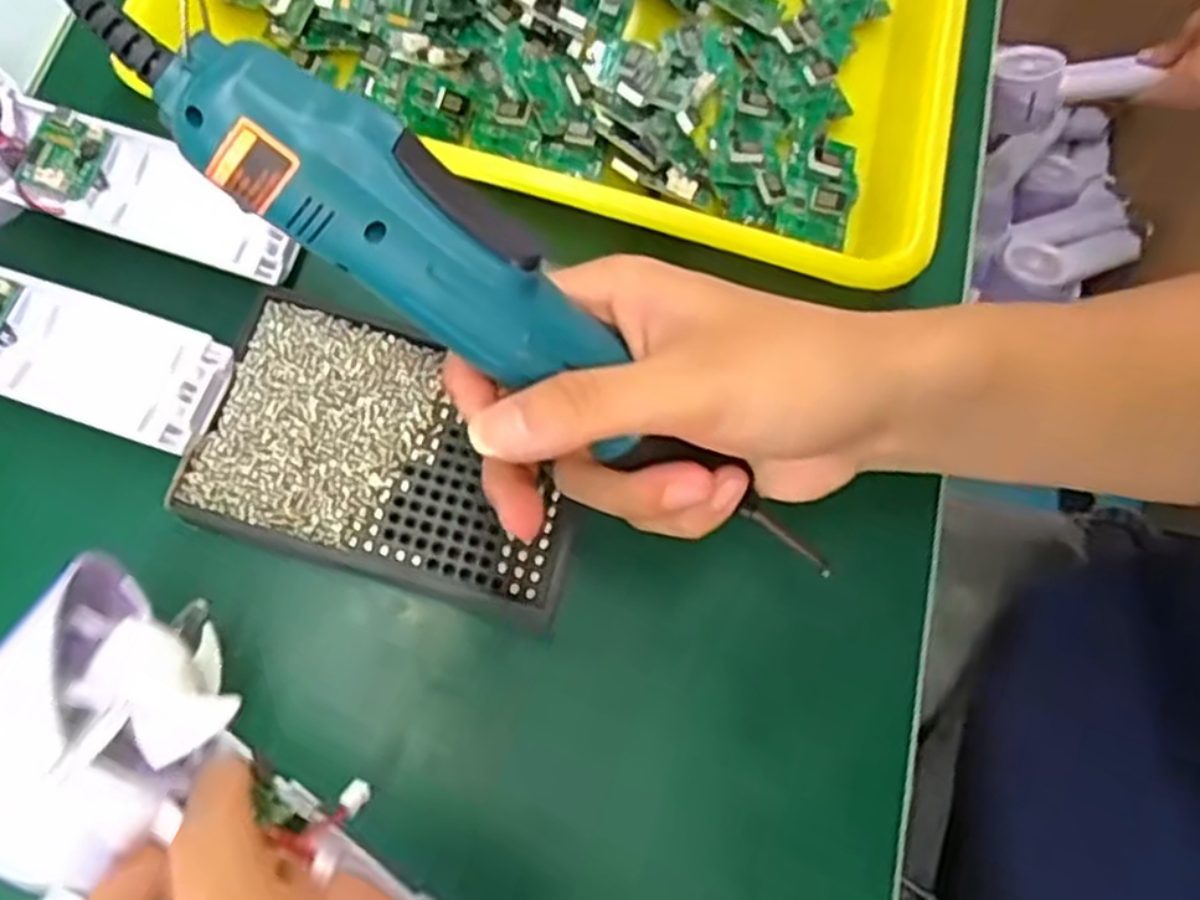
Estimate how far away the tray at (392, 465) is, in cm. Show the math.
Endpoints: (189, 446), (566, 567)
True span ≈ 14.2 cm
Span in the image = sqrt((566 - 189)^2 + (567 - 446)^2) = 396 px
Focal length ≈ 910 px
Depth = focal length * true span / span in the image = 910 * 14.2 / 396 = 32.6 cm
